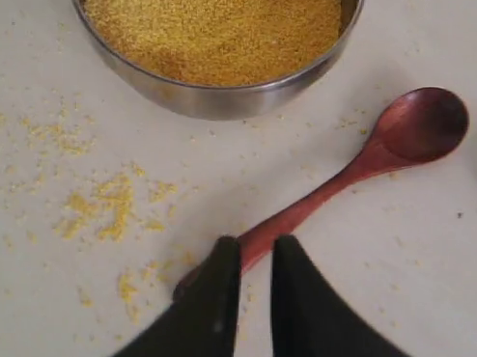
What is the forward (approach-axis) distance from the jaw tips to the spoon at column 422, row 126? Around 14.4 cm.
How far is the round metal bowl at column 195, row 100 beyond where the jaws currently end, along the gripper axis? Around 9.6 cm.
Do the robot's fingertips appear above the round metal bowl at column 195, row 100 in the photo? No.
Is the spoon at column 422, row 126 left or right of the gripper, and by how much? Right: 9.0 cm.
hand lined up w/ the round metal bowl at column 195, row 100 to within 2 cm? No.
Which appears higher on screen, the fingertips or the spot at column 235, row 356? The fingertips.
